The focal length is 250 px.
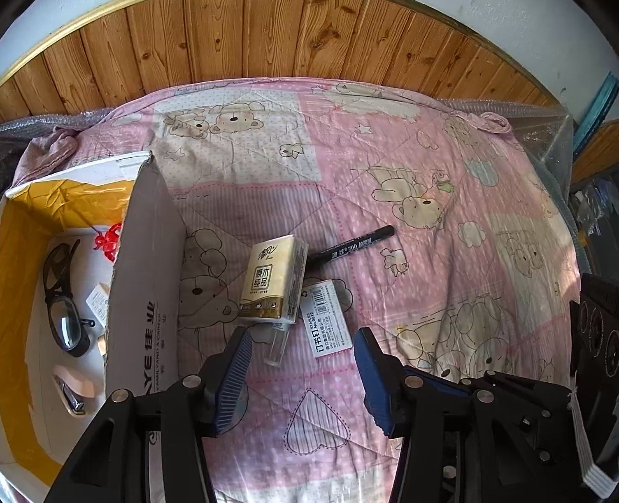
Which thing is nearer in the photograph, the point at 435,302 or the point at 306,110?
the point at 435,302

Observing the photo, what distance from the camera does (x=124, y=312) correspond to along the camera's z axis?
11.6 centimetres

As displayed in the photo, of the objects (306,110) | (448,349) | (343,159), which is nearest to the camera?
(448,349)

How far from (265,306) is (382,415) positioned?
0.15 metres

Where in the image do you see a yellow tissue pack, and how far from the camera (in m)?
(273, 285), 0.205 m

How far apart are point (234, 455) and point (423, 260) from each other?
0.30m

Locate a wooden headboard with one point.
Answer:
[261,42]

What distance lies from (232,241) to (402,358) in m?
0.22

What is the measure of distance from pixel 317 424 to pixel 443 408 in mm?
182

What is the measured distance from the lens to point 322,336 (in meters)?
0.22

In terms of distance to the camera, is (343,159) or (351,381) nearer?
(351,381)

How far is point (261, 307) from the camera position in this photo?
0.667ft

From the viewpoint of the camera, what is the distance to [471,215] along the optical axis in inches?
13.53

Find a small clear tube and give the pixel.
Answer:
(277, 343)

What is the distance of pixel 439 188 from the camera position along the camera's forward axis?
351 mm

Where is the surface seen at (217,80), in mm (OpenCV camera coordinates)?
(-155, -302, 347)

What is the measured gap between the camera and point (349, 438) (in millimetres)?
198

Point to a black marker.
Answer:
(350,248)

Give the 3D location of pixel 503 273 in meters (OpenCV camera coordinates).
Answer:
(0.306, 0.029, 0.313)

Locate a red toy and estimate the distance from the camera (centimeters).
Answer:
(108, 237), 21.9 centimeters

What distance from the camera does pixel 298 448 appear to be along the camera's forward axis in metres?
0.19

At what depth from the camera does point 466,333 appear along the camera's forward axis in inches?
10.34

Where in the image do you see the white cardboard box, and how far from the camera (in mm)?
[143, 276], 147 mm
